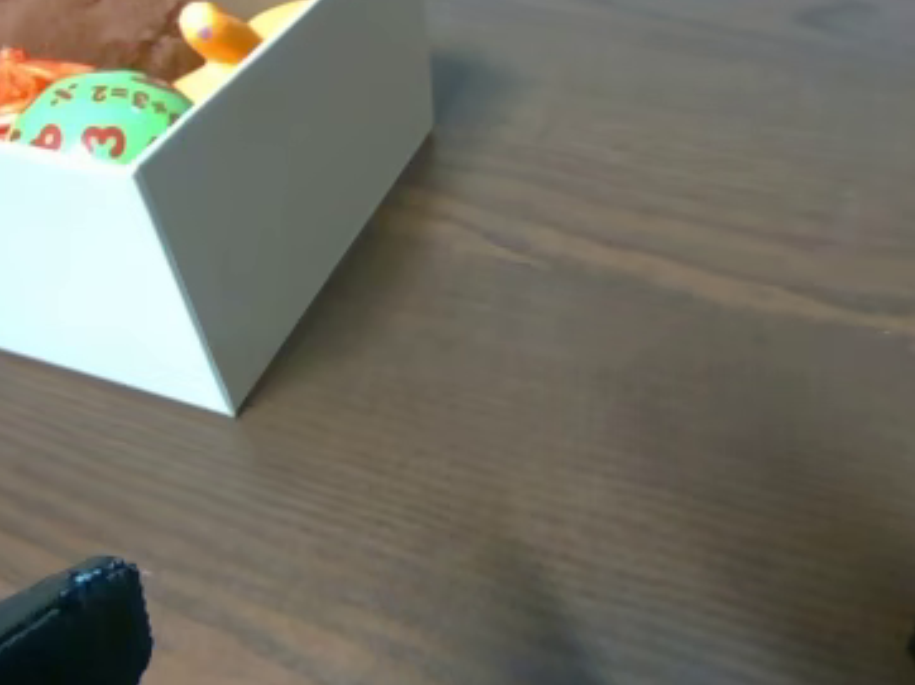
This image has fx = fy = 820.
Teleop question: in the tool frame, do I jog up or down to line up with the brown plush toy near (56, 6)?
up
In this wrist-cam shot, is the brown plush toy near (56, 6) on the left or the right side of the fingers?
left
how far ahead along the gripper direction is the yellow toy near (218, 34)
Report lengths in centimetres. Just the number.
23
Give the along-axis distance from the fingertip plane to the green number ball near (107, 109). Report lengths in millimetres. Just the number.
164
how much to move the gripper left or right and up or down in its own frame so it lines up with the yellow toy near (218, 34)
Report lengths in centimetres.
11 to the left, 5 up
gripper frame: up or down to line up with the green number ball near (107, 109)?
up
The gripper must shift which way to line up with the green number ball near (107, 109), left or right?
left
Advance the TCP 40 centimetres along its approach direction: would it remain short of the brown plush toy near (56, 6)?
No
